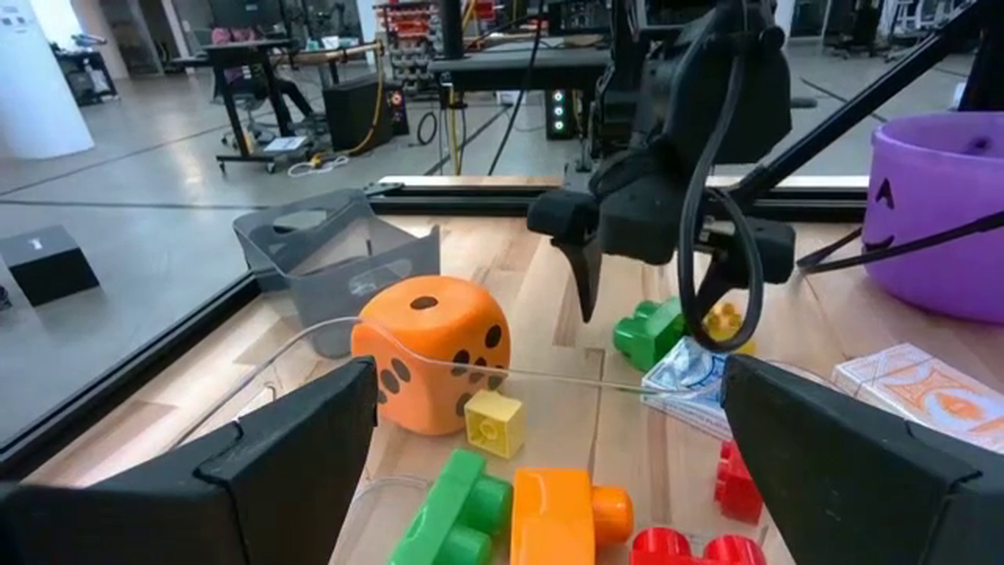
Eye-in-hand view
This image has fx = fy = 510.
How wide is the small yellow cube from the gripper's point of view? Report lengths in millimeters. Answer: 36
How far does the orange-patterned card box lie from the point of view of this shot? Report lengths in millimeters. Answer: 323
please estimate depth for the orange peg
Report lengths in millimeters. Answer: 237
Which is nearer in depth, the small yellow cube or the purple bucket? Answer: small yellow cube
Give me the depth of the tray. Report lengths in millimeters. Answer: 394
